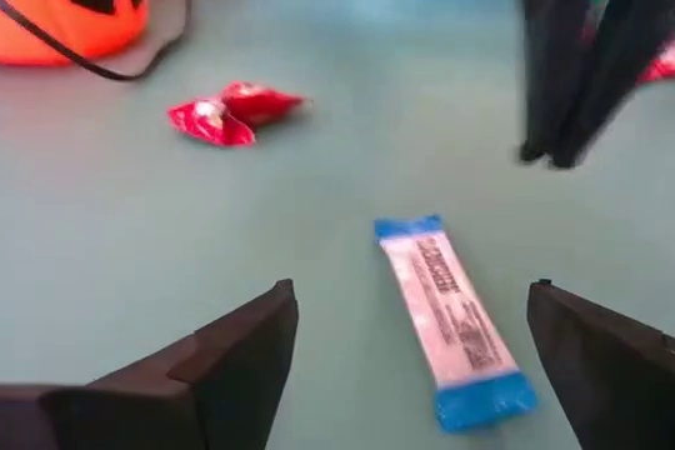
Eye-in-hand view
To pick up the shiny red packet at 201,119, how wide is it across (cm)? Answer: 2.4 cm
how long is the shiny red packet at 201,119 actually, not in the image
Give it in cm. Answer: 4.1 cm
